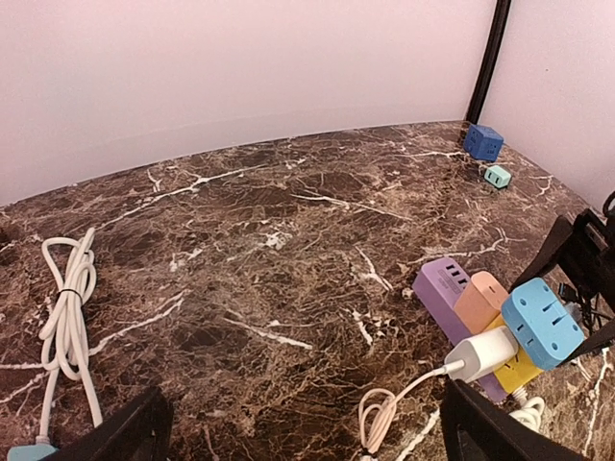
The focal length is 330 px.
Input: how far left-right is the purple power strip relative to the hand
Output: 13.7cm right
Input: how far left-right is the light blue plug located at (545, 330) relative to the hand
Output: 16.4cm right
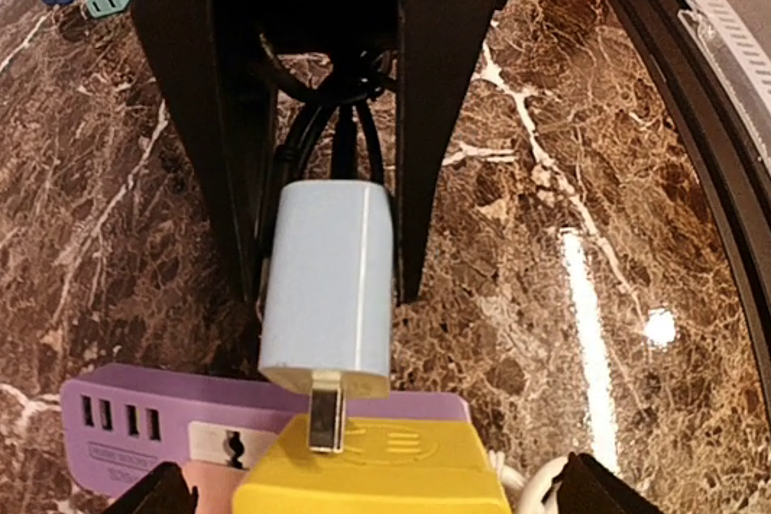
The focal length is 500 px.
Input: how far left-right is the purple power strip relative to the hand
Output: 8.9cm left
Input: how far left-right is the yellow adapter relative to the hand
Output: 0.7cm right
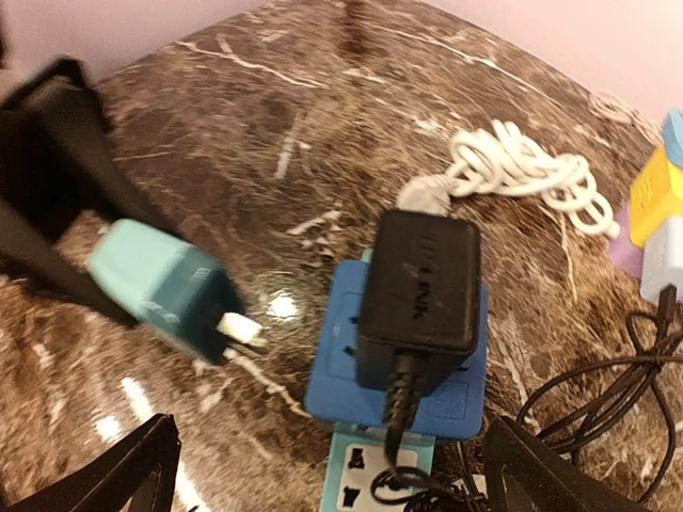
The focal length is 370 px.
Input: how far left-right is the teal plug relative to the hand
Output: 4.3cm left
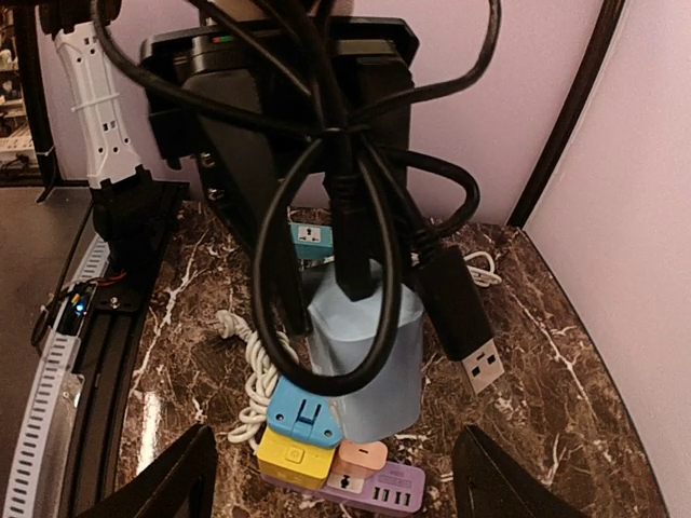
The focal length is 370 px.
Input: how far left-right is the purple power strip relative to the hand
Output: 5.6cm right
